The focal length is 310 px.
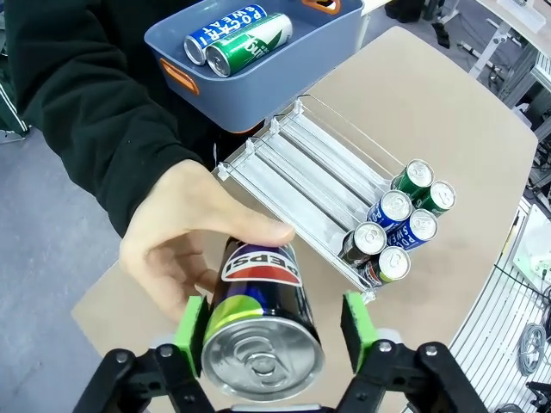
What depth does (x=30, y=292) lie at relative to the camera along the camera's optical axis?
1.290 m

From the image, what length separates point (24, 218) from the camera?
4.722 feet

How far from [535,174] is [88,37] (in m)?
2.334

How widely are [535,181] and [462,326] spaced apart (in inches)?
64.66

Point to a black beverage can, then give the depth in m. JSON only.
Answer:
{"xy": [263, 301], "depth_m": 0.116}

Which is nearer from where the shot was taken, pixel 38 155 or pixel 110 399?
pixel 110 399

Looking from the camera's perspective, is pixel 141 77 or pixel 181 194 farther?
pixel 141 77

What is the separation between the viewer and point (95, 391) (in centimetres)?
7.4

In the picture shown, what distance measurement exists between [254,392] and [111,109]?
0.854 ft

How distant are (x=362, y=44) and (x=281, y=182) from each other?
193.6 centimetres

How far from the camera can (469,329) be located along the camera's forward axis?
64.2 centimetres

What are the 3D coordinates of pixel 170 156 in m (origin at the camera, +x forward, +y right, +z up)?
(0.223, -0.081, 0.040)

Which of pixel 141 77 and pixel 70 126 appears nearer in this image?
pixel 70 126

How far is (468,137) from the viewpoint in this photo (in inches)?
26.90

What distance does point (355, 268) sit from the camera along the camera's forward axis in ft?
1.754

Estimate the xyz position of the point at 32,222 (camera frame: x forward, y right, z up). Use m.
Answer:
(1.435, -1.459, -0.083)

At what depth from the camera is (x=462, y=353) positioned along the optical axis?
24.45 inches

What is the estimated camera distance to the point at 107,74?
0.895 ft

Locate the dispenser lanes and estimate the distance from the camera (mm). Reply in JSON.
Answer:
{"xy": [314, 164], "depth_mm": 626}
